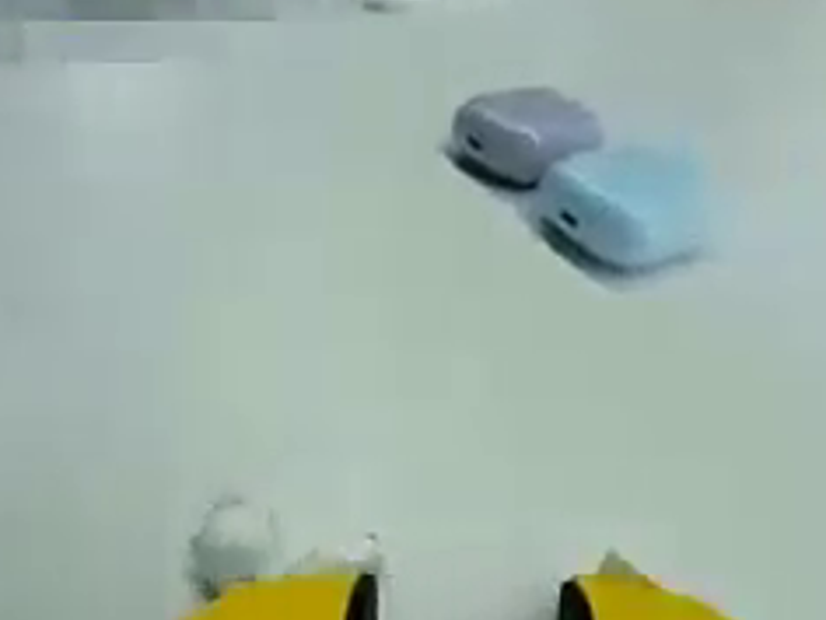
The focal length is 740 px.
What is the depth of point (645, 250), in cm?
21.2
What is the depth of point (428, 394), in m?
0.169
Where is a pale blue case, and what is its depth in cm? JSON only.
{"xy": [621, 208], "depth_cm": 21.3}
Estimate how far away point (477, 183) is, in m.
0.260
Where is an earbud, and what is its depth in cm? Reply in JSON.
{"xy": [239, 548], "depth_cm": 12.2}
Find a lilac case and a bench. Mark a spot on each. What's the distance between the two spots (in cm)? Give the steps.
Lilac case: at (523, 131), depth: about 25.4 cm
Bench: at (789, 397), depth: about 17.5 cm
Difference across the image: about 10.0 cm
Depth difference = 25.4 - 17.5 = 7.9 cm
Total distance = sqrt(difference across the image^2 + depth difference^2) = sqrt(10.0^2 + 7.9^2) = 12.7 cm
